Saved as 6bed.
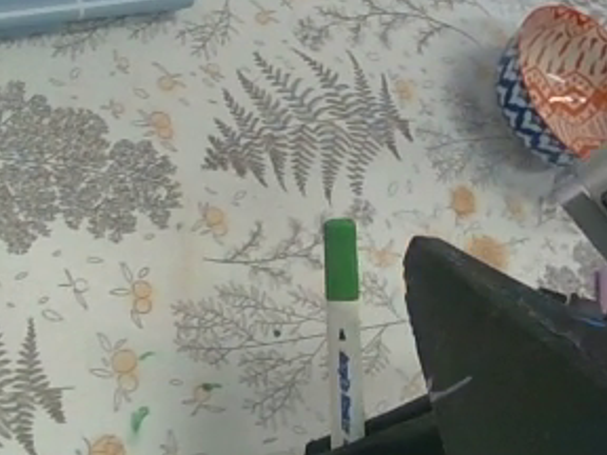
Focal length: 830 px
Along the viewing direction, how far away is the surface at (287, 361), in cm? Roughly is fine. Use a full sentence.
In camera coordinates, the surface at (287, 361) has a depth of 44 centimeters.
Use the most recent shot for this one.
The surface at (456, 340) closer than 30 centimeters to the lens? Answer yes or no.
Yes
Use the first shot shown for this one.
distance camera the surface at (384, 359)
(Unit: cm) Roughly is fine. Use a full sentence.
The estimated depth of the surface at (384, 359) from the camera is 48 centimeters.
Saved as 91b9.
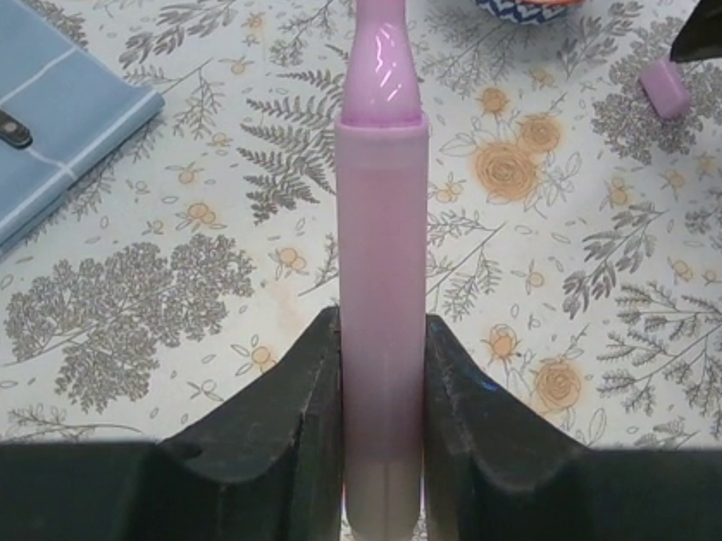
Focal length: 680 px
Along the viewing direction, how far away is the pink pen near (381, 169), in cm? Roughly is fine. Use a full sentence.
As far as I can tell, the pink pen near (381, 169) is 10 centimeters from the camera.
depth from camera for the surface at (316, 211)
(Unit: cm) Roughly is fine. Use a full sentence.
In this image, the depth of the surface at (316, 211) is roughly 41 centimeters.
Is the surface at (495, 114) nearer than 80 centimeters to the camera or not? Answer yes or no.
Yes
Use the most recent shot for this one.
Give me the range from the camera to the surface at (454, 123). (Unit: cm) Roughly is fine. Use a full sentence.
From where the picture was taken, the surface at (454, 123) is about 45 centimeters away.
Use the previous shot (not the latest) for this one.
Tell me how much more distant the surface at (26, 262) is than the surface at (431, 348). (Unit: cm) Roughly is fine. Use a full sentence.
Relative to the surface at (431, 348), the surface at (26, 262) is further back by 23 centimeters.
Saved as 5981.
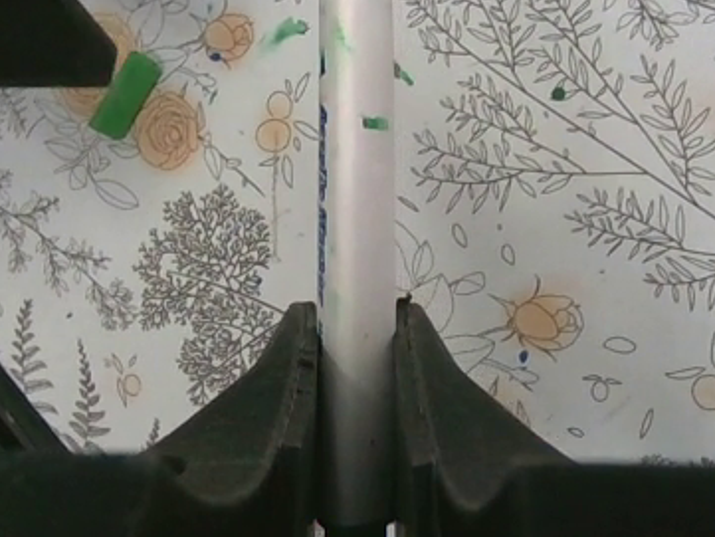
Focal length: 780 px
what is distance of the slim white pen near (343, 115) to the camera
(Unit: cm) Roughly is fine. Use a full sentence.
The distance from the camera to the slim white pen near (343, 115) is 13 centimeters.
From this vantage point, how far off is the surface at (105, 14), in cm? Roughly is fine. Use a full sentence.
Seen from the camera, the surface at (105, 14) lies at a depth of 28 centimeters.
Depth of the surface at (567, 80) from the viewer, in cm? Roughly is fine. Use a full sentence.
The depth of the surface at (567, 80) is 22 centimeters.
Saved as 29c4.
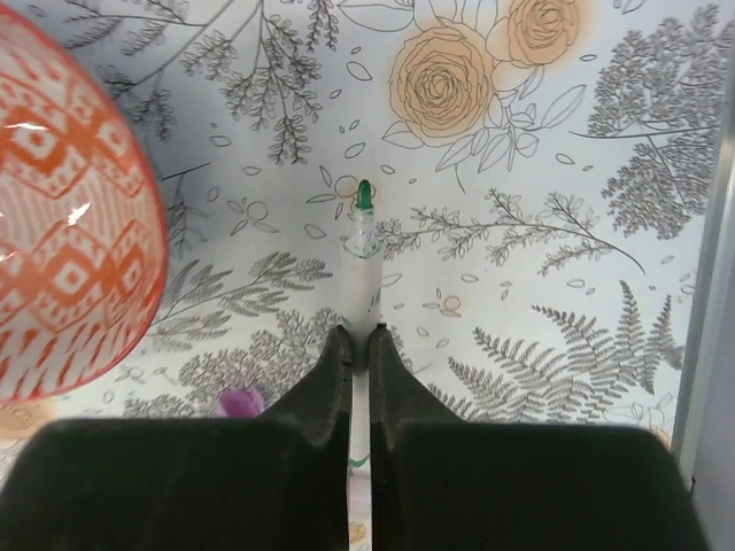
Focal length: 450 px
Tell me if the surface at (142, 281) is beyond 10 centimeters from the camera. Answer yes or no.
Yes
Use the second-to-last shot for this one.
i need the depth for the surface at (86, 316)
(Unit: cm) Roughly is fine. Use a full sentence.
The estimated depth of the surface at (86, 316) from the camera is 28 centimeters.
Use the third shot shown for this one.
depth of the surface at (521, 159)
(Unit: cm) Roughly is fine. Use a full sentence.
The estimated depth of the surface at (521, 159) from the camera is 22 centimeters.
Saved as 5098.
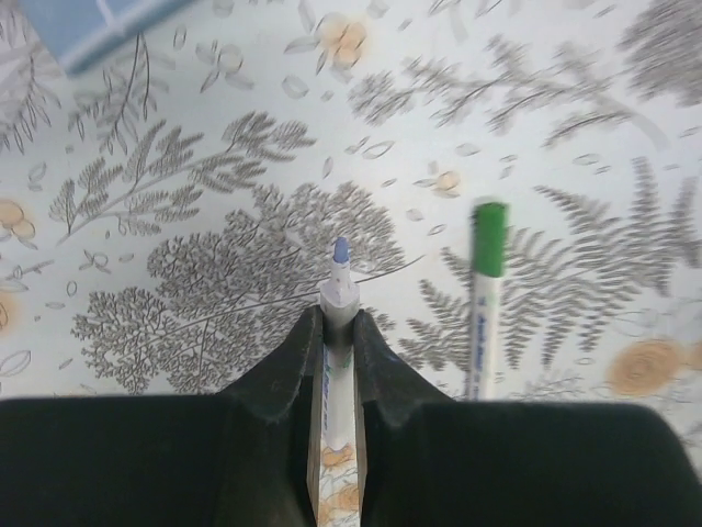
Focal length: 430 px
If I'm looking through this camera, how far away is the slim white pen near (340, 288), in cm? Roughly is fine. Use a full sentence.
The distance between the camera and the slim white pen near (340, 288) comes out to 13 centimeters.
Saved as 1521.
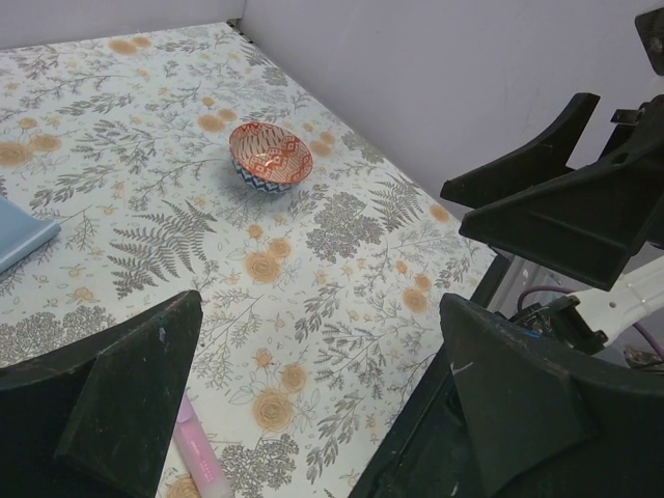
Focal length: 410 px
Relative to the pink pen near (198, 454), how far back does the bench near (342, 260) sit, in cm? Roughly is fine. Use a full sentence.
In this image, the bench near (342, 260) is behind the pink pen near (198, 454) by roughly 21 centimeters.
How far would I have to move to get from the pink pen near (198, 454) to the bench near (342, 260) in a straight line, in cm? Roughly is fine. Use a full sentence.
The distance separating the pink pen near (198, 454) and the bench near (342, 260) is roughly 30 centimeters.
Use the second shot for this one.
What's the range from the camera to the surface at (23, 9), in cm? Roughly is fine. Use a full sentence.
The surface at (23, 9) is at a depth of 44 centimeters.
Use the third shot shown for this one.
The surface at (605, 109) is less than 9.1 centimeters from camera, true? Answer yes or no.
No
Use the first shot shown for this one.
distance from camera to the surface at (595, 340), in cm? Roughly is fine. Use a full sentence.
The distance between the camera and the surface at (595, 340) comes out to 10 centimeters.
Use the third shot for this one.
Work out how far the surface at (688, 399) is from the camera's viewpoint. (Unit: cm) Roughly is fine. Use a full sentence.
The surface at (688, 399) is at a depth of 21 centimeters.
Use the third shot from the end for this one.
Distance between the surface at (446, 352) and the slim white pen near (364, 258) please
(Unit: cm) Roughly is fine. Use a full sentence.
The straight-line distance between the surface at (446, 352) and the slim white pen near (364, 258) is 10 centimeters.
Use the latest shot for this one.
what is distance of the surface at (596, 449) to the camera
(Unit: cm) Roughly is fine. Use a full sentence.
Relative to the camera, the surface at (596, 449) sits at a depth of 7 centimeters.
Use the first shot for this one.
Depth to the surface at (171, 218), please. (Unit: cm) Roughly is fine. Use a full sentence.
The surface at (171, 218) is at a depth of 43 centimeters.
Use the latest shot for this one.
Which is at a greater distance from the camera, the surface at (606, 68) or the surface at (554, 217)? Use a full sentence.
Between the surface at (606, 68) and the surface at (554, 217), the object deeper in the scene is the surface at (606, 68).
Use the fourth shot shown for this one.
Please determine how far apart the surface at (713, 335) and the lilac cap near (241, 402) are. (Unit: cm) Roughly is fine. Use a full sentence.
Going straight from the surface at (713, 335) to the lilac cap near (241, 402) covers 24 centimeters.
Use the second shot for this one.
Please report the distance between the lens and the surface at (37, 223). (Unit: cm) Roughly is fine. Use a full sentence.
The photo places the surface at (37, 223) at a depth of 38 centimeters.
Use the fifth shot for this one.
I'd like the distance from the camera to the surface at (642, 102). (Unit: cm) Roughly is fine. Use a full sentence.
The surface at (642, 102) has a depth from the camera of 17 centimeters.
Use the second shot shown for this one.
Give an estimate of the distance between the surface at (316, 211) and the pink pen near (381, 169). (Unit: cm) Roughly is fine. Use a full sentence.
The 3D distance between the surface at (316, 211) and the pink pen near (381, 169) comes to 31 centimeters.
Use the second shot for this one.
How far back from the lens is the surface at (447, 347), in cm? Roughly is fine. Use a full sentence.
Seen from the camera, the surface at (447, 347) lies at a depth of 12 centimeters.
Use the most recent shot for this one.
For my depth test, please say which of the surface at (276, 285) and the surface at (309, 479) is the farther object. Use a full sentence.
Depth comparison of the surface at (276, 285) and the surface at (309, 479): the farther is the surface at (276, 285).
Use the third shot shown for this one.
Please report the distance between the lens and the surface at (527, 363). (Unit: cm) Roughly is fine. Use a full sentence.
The surface at (527, 363) sits 22 centimeters from the camera.
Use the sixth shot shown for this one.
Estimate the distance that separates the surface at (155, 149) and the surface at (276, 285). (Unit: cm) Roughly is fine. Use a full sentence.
The surface at (276, 285) lies at a distance from the surface at (155, 149) of about 25 centimeters.
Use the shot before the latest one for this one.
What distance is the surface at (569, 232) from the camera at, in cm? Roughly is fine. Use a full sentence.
From where the picture was taken, the surface at (569, 232) is about 19 centimeters away.
